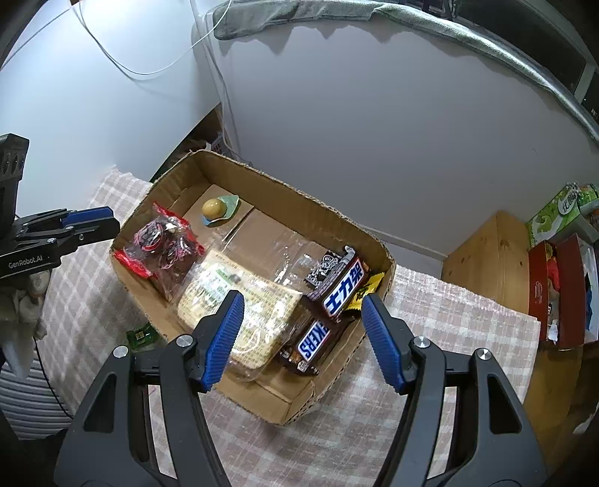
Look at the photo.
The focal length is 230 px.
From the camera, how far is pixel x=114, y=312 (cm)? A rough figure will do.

The camera is 22 centimeters from pixel x=114, y=312.

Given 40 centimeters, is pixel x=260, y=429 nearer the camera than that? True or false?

true

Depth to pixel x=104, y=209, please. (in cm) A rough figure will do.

Somewhere near 16 centimeters.

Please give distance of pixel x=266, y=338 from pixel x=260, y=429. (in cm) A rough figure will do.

Approximately 11 centimeters.

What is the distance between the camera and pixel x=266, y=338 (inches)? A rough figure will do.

Maybe 7 inches.

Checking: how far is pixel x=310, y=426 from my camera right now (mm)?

166 millimeters.

